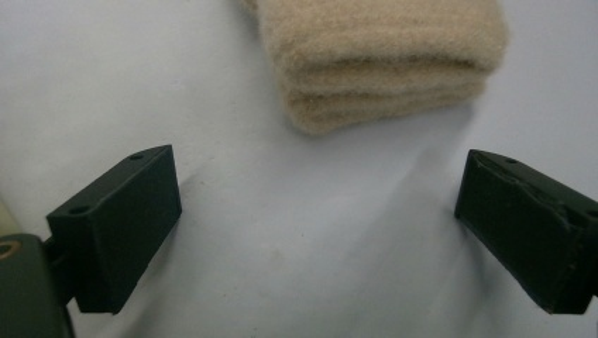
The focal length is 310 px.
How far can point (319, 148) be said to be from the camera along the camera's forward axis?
0.361ft

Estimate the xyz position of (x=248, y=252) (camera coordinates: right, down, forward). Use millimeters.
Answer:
(-15, 26, 94)

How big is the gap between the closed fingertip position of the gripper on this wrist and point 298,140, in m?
0.008

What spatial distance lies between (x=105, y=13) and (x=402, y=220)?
15.0 cm

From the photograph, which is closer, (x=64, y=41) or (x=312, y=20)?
(x=312, y=20)

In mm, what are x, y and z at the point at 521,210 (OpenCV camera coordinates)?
(50, 9, 68)

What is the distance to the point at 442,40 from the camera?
0.278 ft

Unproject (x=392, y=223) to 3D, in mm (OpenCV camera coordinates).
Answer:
(30, 18, 99)

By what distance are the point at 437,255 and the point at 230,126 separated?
8.3 centimetres

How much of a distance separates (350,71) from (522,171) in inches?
1.98

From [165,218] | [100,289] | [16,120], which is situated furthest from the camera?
[16,120]

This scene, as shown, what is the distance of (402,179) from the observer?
0.349ft

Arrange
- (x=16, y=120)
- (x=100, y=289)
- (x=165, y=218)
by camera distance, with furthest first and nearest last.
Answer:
(x=16, y=120), (x=165, y=218), (x=100, y=289)

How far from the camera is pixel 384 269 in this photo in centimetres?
9.3

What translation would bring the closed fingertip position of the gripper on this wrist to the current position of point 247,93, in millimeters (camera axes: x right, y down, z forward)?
(-25, -25, 11)

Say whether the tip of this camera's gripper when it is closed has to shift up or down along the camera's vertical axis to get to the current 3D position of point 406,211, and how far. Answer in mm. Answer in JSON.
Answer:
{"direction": "down", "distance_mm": 19}

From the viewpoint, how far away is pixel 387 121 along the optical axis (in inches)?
4.57

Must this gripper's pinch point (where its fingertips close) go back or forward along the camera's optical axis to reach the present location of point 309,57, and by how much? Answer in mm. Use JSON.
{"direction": "back", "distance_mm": 29}

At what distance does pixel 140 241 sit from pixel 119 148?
0.162 feet

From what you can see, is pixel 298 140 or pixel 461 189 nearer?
pixel 461 189

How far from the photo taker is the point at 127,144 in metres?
0.11

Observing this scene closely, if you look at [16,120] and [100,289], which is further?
[16,120]

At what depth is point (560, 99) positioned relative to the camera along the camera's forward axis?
0.410 ft

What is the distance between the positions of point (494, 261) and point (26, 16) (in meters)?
0.20

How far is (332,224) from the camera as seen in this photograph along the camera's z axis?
0.10 metres

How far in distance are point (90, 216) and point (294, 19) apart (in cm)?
6.5

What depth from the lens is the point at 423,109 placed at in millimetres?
115
